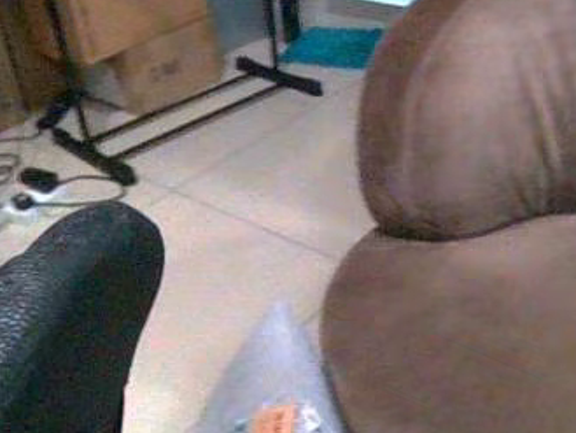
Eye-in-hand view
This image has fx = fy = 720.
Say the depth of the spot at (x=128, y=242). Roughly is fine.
4 inches.
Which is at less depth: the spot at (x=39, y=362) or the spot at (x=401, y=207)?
The spot at (x=39, y=362) is the nearer one.
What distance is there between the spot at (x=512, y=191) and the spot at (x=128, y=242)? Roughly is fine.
That's roughly 32 inches.
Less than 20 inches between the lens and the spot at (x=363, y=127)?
No.
